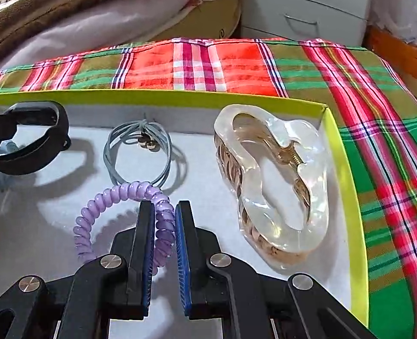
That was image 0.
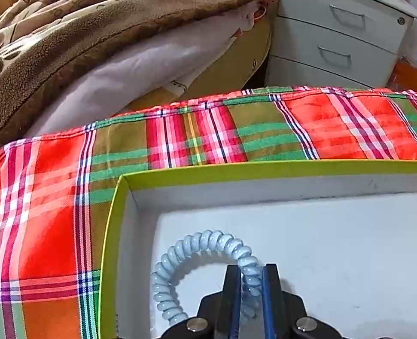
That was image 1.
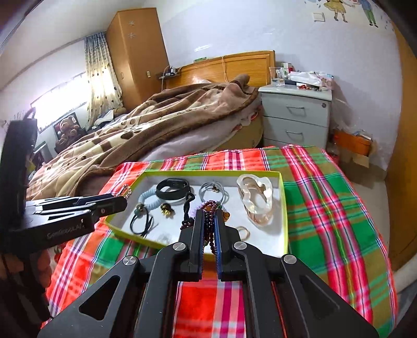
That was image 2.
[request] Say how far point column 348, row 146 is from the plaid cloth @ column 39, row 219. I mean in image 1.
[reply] 22.8 centimeters.
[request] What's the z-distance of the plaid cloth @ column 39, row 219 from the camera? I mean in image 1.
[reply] 14.8 centimeters.
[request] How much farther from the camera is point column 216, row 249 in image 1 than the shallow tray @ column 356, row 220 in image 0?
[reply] 2.7 centimeters.
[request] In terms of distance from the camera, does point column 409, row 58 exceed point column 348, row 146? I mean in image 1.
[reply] Yes.
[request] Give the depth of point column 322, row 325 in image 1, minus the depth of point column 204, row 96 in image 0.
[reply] -9.3 centimeters.
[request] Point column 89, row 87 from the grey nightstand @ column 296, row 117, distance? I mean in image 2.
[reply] 261.4 centimeters.
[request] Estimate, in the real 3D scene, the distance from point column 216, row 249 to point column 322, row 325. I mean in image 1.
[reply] 7.9 centimeters.
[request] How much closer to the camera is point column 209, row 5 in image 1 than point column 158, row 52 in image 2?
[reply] 114.7 centimeters.
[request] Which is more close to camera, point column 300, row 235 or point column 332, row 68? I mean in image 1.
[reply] Point column 300, row 235.
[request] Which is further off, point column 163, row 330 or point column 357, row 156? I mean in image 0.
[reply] Point column 357, row 156.
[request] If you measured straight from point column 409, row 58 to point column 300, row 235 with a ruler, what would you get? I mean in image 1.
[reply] 108.6 centimeters.
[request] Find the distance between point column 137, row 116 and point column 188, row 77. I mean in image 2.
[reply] 84.7 centimeters.
